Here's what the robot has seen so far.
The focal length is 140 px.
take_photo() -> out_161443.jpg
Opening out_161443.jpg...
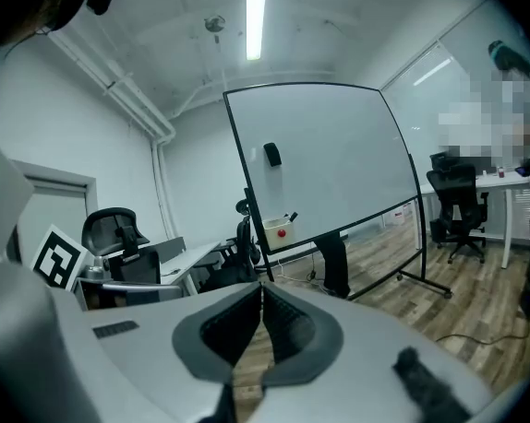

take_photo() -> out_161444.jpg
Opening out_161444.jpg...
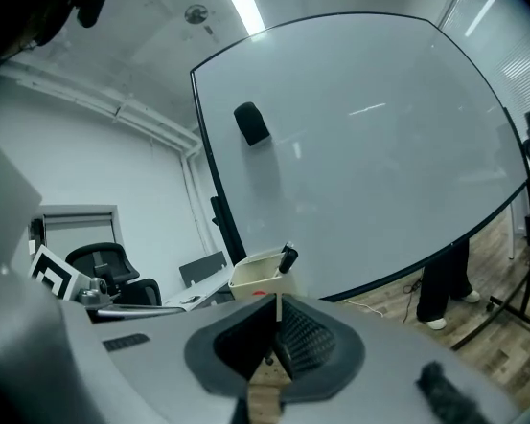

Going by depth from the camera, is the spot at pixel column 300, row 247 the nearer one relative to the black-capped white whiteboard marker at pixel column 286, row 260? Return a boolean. False
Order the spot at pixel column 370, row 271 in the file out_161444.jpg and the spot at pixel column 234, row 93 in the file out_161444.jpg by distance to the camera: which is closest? spot at pixel column 370, row 271 in the file out_161444.jpg
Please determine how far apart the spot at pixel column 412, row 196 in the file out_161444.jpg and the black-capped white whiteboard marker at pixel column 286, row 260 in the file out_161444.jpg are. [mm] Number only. 294
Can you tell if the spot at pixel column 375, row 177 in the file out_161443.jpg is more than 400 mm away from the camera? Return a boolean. True
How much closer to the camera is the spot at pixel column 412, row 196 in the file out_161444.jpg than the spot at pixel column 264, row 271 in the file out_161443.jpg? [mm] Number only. 2087
